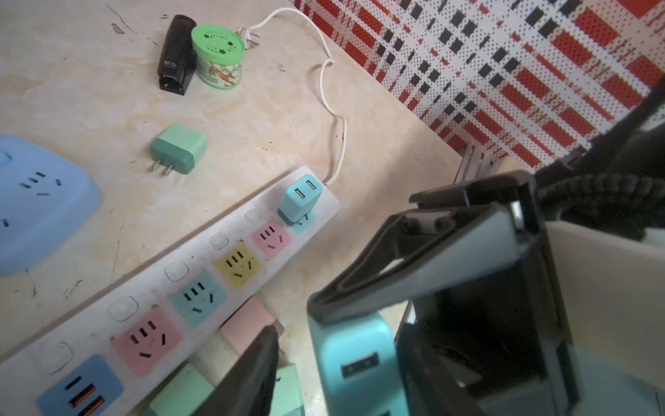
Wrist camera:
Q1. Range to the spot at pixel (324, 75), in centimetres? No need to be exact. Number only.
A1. 48

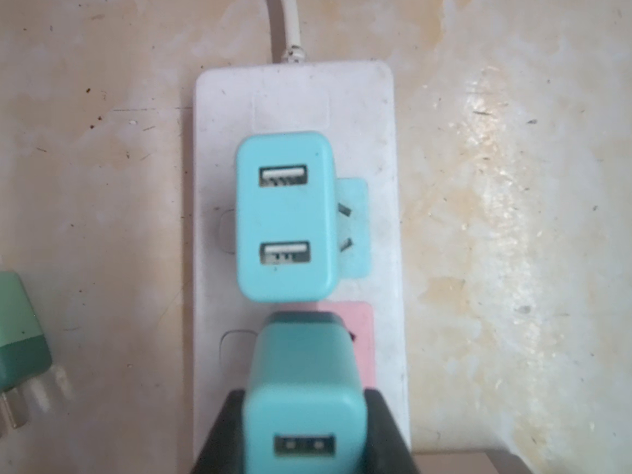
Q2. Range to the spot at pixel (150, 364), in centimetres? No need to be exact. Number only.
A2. 17

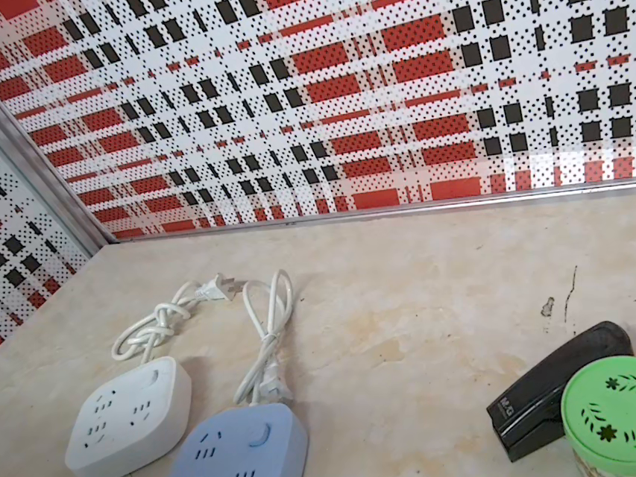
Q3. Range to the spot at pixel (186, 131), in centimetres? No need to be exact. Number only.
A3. 75

